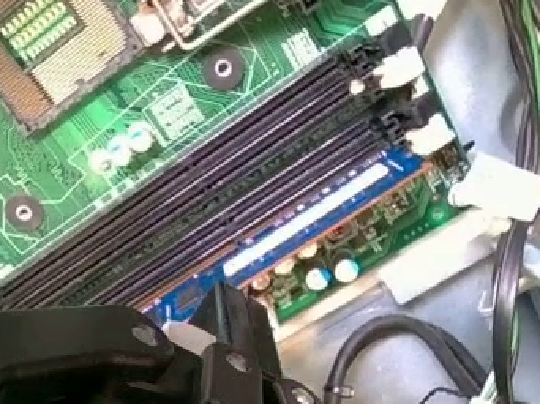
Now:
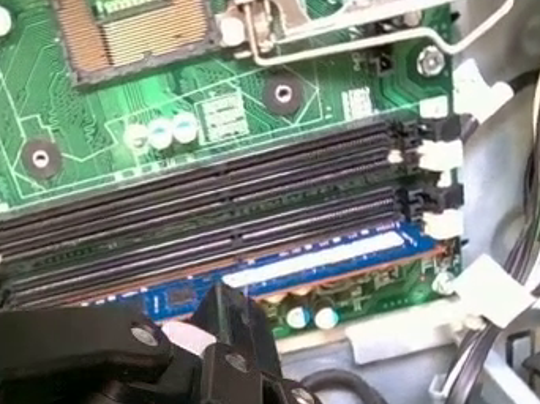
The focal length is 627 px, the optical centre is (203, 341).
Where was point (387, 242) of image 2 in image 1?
[373, 176]
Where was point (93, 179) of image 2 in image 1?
[77, 214]
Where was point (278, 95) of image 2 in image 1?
[219, 71]
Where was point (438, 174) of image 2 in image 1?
[408, 87]
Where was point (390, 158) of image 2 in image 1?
[352, 90]
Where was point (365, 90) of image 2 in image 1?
[304, 33]
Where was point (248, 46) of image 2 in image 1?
[171, 36]
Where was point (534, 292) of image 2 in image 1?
out of view
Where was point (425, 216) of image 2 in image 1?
[408, 136]
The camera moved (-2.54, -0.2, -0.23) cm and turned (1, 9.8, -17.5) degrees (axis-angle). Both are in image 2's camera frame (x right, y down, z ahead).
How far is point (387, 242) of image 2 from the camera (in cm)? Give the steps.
In image 1: (373, 176)
Lens distortion: small
Corrected for the turn = (373, 176) rotated by (-1, -9.8, 17.5) degrees = (301, 234)
Shift in x = 301 - 387 = -86 px
Pixels from centre = 301 - 203 = 98 px
Depth = (focal length * move right - pixels from centre * move ahead) / shift = (627 * (-2.54) - 98 * (-0.23)) / (-86) = (-1592.58 - (-22.54)) / (-86) = -1570.04 / (-86) = 18.3 cm
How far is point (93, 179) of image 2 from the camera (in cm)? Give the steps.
In image 1: (77, 214)
Lens distortion: small
Corrected for the turn = (77, 214) rotated by (-1, -9.8, 17.5) degrees = (8, 170)
Shift in x = 8 - 93 = -85 px
Pixels from centre = 8 - 203 = -195 px
Depth = (focal length * move right - pixels from centre * move ahead) / shift = (627 * (-2.54) - (-195) * (-0.23)) / (-85) = (-1592.58 - 44.85) / (-85) = -1637.43 / (-85) = 19.3 cm
